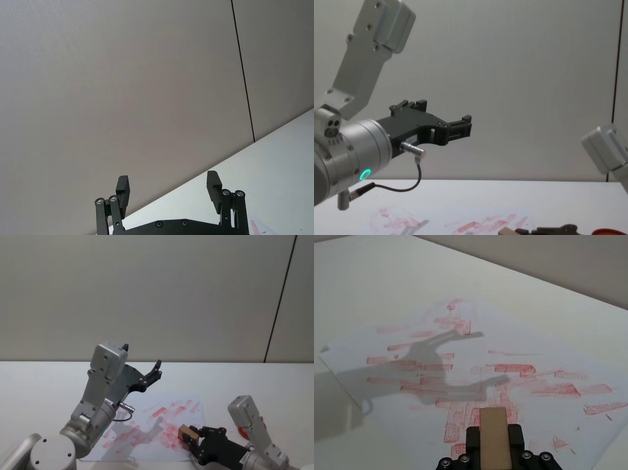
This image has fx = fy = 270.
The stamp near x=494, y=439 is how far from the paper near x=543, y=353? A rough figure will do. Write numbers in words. Sixteen centimetres
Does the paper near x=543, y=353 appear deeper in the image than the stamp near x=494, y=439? Yes
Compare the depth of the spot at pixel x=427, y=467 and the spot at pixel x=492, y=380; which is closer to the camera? The spot at pixel x=427, y=467
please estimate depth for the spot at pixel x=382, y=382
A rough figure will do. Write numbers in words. Twenty-seven centimetres
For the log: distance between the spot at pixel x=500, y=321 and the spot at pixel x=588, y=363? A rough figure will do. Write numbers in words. Twelve centimetres
